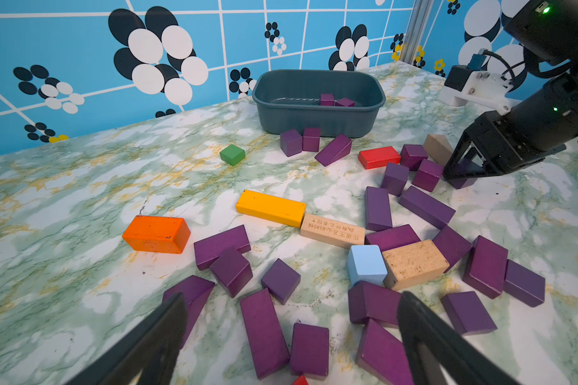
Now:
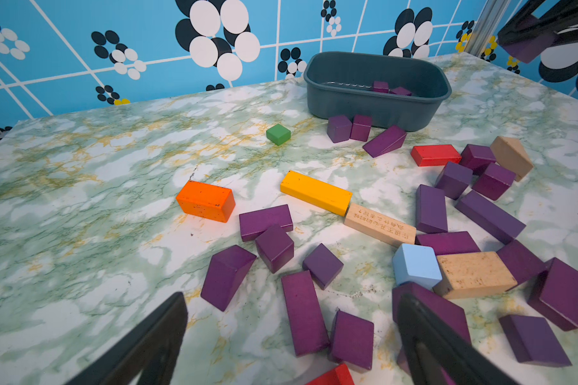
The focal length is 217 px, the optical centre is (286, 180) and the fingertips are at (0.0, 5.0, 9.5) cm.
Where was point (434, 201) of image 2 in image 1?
[379, 201]
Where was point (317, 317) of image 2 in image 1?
[276, 334]
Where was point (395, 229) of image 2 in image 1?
[346, 233]
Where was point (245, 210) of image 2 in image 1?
[200, 237]
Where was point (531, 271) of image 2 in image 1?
[461, 251]
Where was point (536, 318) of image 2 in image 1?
[468, 292]
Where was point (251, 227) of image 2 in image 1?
[206, 254]
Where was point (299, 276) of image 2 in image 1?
[258, 296]
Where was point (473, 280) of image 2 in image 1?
[413, 269]
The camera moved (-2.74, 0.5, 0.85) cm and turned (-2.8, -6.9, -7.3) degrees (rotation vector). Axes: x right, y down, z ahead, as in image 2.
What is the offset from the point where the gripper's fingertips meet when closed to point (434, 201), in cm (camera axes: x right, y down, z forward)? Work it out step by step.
In image 1: (379, 201)
Lens distortion: small
Corrected for the turn = (379, 201) rotated by (2.8, 6.9, 7.3) degrees = (408, 205)
Disparity in x = 408 - 434 = -26 px
Pixels from centre = 408 - 286 = 122 px
Depth = (focal length · move right - pixels from centre · move ahead) / disparity = (217 · (-2.74) - 122 · 0.85) / (-26) = (-594.58 - 103.7) / (-26) = -698.28 / (-26) = 26.9 cm
Right of the camera = (x - centre x) · depth / focal length = (434 - 286) · 26.9 / 217 = 18.3 cm
Down from the camera = (y - centre y) · depth / focal length = (201 - 180) · 26.9 / 217 = 2.6 cm
Offset = (right, down, depth) - fingertips = (18.3, 2.6, 26.9) - (0.0, 5.0, 9.5) = (18.3, -2.4, 17.4) cm
Between the fingers? no
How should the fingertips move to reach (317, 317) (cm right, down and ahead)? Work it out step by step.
In image 1: (276, 334)
Lens distortion: small
Corrected for the turn = (276, 334) rotated by (2.8, 6.9, 7.3) degrees = (284, 317)
Disparity in x = 284 - 317 = -33 px
Pixels from centre = 284 - 286 = -2 px
Depth = (focal length · move right - pixels from centre · move ahead) / disparity = (217 · (-2.74) - (-2) · 0.85) / (-33) = (-594.58 - (-1.7)) / (-33) = -592.88 / (-33) = 18.0 cm
Right of the camera ≈ 2.5 cm
Down from the camera ≈ 10.7 cm
Offset = (right, down, depth) - fingertips = (2.5, 10.7, 18.0) - (0.0, 5.0, 9.5) = (2.5, 5.7, 8.5) cm
Between the fingers? no
